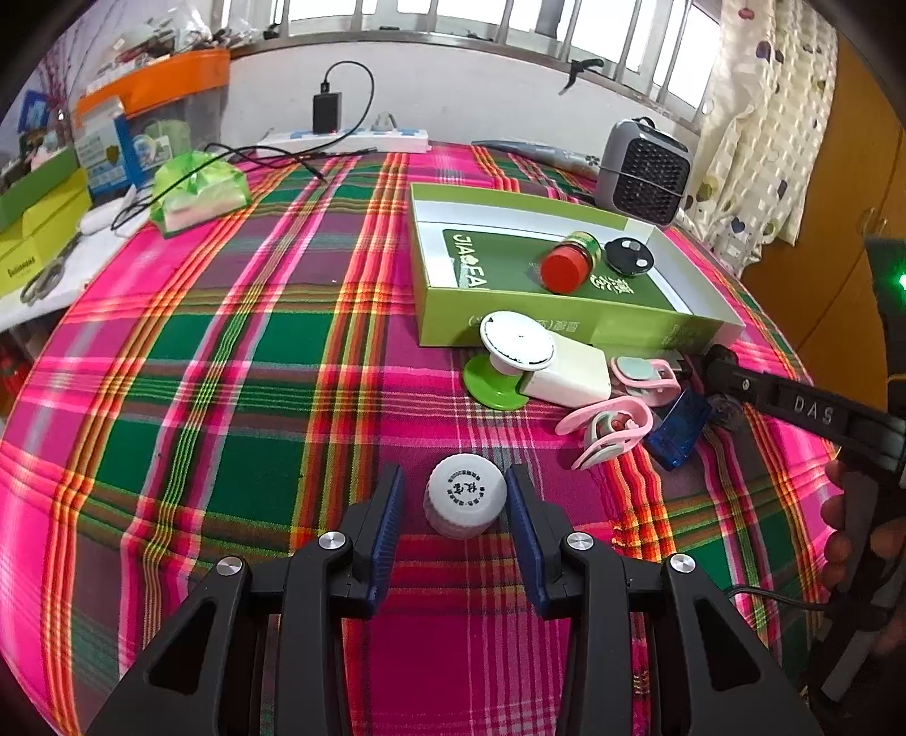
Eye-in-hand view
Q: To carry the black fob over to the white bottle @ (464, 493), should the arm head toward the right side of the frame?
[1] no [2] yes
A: 1
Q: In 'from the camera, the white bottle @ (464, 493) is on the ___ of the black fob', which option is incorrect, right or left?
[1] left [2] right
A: 2
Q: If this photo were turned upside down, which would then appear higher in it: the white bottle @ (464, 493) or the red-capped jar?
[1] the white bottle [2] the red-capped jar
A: 1
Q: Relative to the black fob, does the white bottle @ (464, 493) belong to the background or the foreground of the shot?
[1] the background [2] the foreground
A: 2
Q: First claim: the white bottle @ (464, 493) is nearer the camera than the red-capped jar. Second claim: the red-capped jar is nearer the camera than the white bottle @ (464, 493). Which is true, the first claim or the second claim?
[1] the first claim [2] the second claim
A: 1
